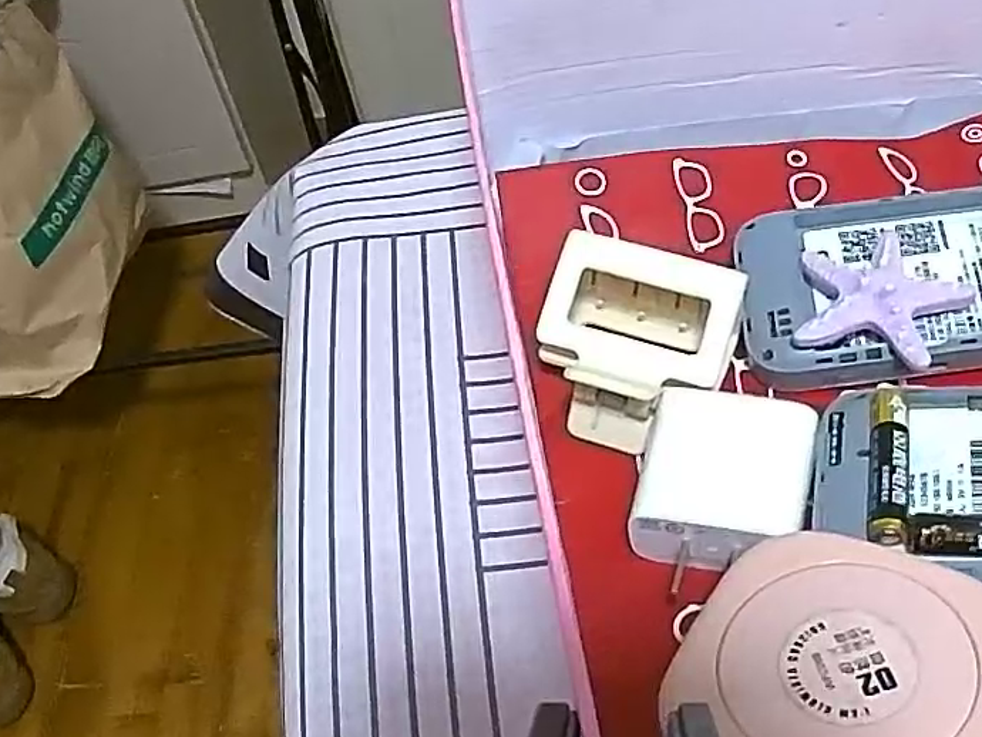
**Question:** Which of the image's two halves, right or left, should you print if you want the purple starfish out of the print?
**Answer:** left

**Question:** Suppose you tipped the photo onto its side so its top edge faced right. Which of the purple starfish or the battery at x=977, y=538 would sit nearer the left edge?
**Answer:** the battery

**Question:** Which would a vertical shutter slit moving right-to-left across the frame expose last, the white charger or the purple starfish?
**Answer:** the white charger

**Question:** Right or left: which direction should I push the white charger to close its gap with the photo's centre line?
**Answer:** left

